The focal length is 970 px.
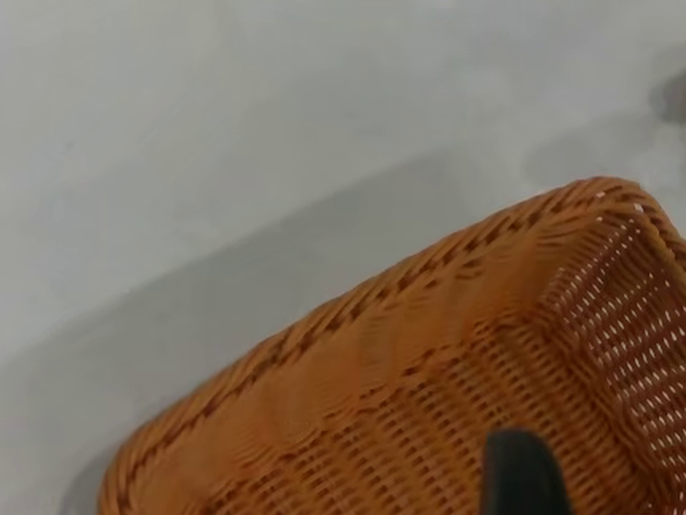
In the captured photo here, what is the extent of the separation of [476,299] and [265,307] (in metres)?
0.104

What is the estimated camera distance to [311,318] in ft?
1.275

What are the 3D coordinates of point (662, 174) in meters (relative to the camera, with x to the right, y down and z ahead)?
(0.192, -0.050, 0.588)

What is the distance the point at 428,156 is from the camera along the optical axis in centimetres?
54.0

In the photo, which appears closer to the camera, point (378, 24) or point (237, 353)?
point (237, 353)

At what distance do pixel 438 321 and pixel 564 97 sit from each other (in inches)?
8.01

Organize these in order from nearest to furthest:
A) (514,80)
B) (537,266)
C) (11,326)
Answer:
(11,326)
(537,266)
(514,80)

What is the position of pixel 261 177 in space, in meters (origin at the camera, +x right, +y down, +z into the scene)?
(-0.042, -0.042, 0.503)

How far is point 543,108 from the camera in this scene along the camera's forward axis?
1.893 feet

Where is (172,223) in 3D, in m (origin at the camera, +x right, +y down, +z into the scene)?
(-0.083, -0.017, 0.478)

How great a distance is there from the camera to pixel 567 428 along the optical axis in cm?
48.7

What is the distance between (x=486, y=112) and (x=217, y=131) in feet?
0.525

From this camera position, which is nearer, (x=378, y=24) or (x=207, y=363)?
(x=207, y=363)

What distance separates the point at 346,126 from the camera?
1.739 ft

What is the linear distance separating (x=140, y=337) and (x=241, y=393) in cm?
10.2

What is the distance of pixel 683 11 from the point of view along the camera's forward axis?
0.639 metres

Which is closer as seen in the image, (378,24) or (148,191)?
(148,191)

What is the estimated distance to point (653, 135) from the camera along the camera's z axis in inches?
23.44

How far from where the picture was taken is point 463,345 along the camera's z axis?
485mm

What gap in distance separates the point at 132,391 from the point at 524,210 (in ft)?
0.642

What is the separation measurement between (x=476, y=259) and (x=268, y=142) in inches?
5.63

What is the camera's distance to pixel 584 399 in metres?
0.498

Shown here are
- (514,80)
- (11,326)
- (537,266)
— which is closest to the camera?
(11,326)
